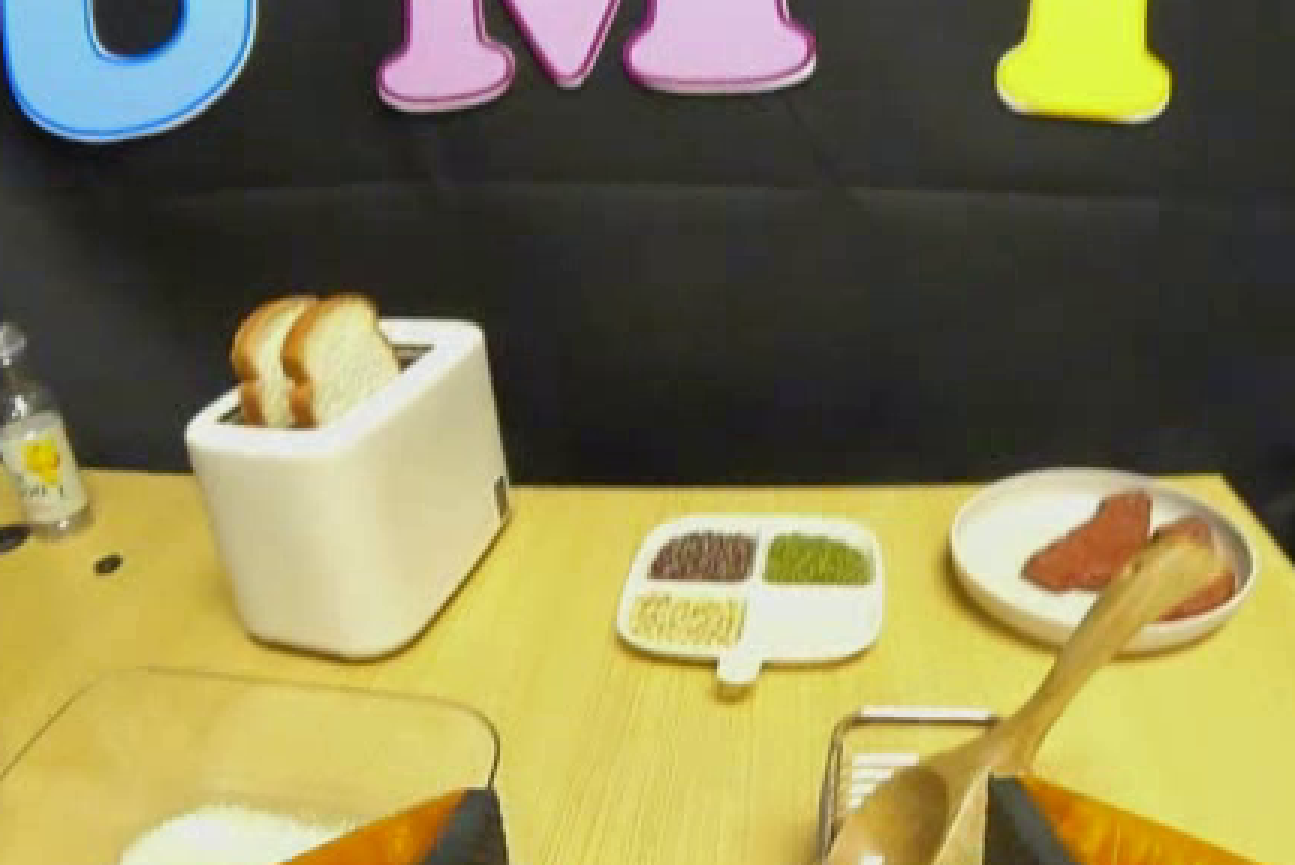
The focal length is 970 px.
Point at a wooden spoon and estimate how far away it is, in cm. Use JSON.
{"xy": [908, 833], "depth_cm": 31.8}
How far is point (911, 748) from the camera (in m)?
0.352
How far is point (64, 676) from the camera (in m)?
0.493
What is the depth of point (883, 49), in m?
0.750
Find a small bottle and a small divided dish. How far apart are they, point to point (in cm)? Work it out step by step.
Small bottle: at (22, 411), depth ≈ 61.7 cm
Small divided dish: at (760, 586), depth ≈ 59.6 cm
Offset across the image ≈ 59.3 cm
Depth offset = 61.7 - 59.6 = 2.1 cm
Straight-line distance = sqrt(offset across the image^2 + depth offset^2) = sqrt(59.3^2 + 2.1^2) = 59.3 cm
